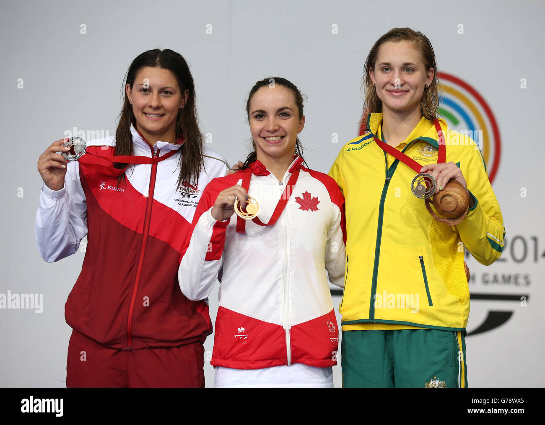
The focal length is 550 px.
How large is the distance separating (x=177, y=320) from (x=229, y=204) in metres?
0.51

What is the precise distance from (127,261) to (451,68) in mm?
2715

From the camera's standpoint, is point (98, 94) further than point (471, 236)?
Yes

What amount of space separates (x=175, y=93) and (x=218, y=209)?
0.57 meters

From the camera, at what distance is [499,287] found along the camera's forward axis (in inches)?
143

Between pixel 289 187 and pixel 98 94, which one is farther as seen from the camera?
pixel 98 94

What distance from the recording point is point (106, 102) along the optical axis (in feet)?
11.8

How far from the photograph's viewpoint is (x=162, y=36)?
3564 millimetres

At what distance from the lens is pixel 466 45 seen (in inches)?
145

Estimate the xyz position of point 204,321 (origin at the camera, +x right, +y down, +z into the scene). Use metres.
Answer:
(-0.25, 0.41, 2.03)

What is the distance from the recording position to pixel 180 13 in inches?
140

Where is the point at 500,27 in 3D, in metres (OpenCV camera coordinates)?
(1.53, -1.24, 3.67)

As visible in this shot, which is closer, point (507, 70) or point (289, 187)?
point (289, 187)

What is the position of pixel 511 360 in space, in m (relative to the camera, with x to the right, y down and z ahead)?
(1.60, 0.99, 3.66)

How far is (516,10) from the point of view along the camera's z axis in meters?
3.69

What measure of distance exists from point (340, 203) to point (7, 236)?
98.3 inches

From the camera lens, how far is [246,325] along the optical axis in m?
1.81

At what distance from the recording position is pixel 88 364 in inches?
75.8

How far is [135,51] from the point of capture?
3.56 m

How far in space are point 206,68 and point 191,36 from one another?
0.23 meters

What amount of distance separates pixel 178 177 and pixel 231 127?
158 cm
